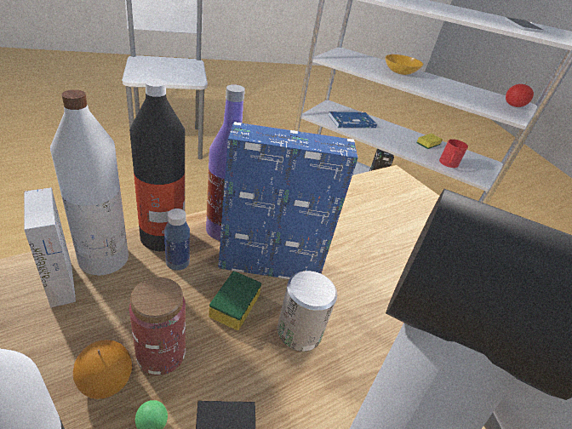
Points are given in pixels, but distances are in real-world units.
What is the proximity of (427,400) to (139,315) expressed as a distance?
1.092ft

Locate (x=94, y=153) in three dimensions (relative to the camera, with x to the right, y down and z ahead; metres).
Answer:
(-0.270, -0.085, 0.529)

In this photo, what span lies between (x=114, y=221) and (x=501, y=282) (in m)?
0.554

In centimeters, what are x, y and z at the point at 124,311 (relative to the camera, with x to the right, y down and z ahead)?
(-26.2, 15.7, 61.6)

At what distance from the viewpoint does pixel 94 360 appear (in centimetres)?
47.6

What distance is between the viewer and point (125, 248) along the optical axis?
26.79 inches

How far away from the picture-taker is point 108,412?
0.494 m

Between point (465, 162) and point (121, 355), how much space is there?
1543 millimetres

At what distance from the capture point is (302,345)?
0.604 m

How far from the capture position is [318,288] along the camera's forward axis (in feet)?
1.897

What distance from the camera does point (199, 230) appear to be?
0.796 meters

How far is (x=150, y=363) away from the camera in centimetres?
52.1

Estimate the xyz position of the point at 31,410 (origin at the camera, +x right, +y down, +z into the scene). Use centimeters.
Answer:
(-18.5, 14.3, 27.0)

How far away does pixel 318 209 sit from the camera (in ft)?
2.066

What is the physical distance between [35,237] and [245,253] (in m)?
0.330

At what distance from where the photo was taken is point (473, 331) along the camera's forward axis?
24.7 centimetres

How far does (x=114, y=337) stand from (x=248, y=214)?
0.280 m

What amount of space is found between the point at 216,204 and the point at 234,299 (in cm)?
18.9
